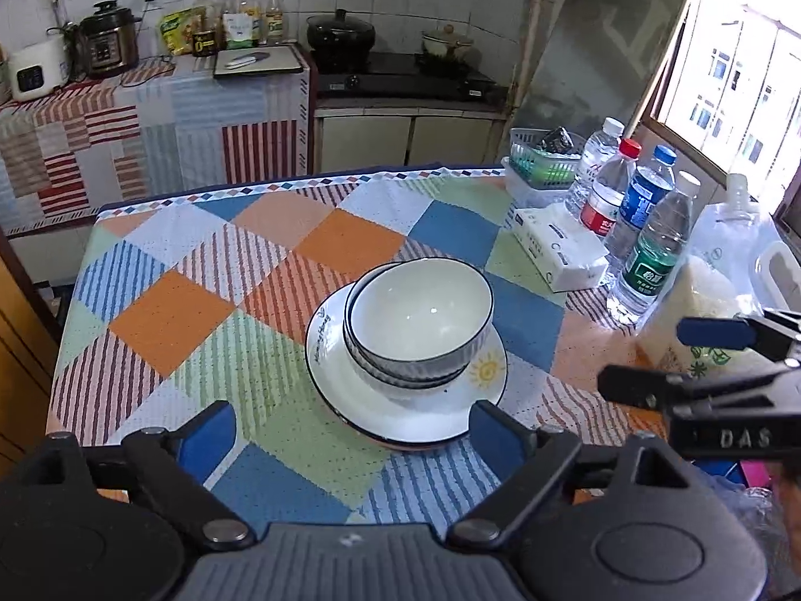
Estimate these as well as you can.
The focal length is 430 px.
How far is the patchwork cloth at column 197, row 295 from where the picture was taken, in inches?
20.4 in
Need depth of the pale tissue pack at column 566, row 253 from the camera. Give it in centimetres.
53.1 cm
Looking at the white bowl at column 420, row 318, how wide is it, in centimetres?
11.4 cm
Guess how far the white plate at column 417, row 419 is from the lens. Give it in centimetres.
38.7 cm
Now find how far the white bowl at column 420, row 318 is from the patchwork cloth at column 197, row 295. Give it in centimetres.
30.5 cm
